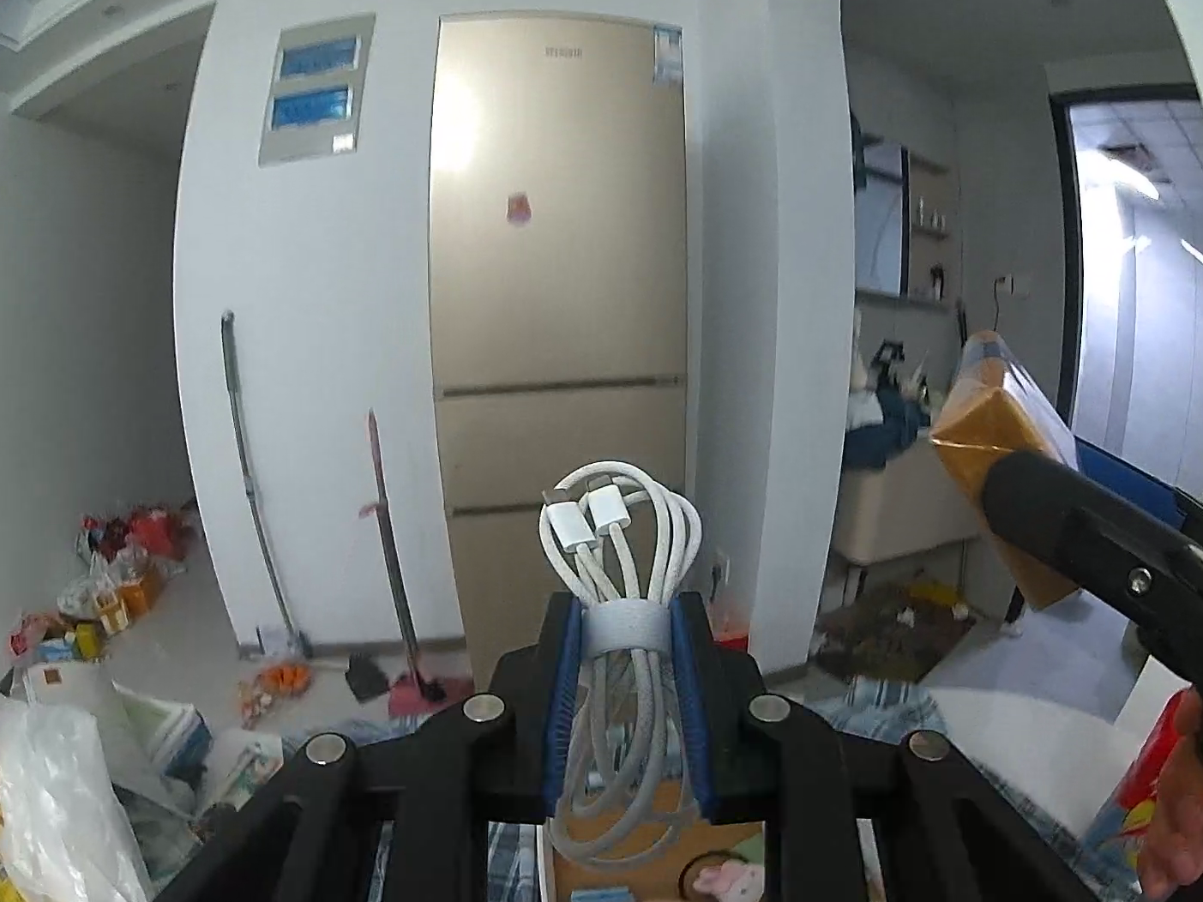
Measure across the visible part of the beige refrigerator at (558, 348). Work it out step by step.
Physical span ≈ 51.0 cm
Opposite edges: (432, 350), (686, 347)
Apparent span = √((686 - 432)² + (350 - 347)²) = 254 px
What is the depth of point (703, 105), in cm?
137.2
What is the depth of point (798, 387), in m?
1.255
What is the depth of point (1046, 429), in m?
0.088
